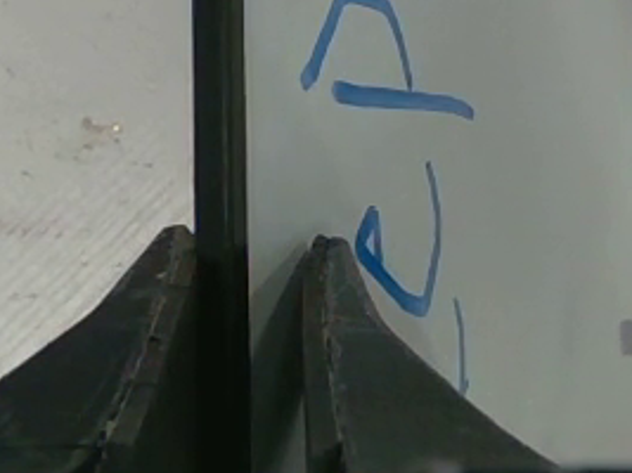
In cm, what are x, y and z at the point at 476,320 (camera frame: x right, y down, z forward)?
(3.3, 1.7, 21.6)

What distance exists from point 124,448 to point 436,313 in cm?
12.3

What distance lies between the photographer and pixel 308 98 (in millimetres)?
152

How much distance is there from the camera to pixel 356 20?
0.553 ft

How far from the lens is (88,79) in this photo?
15.61 inches

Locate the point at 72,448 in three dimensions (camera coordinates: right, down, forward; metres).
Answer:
(-0.018, 0.015, 0.076)

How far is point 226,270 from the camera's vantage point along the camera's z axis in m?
0.132

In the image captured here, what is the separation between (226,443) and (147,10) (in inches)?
11.84

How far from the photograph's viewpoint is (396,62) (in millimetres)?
183

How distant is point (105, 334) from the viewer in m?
0.102

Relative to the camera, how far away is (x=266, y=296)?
138 millimetres

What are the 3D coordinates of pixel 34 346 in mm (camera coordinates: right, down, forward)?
(-107, 41, 390)

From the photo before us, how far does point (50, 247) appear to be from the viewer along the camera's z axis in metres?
0.392

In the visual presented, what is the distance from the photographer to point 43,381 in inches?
3.57
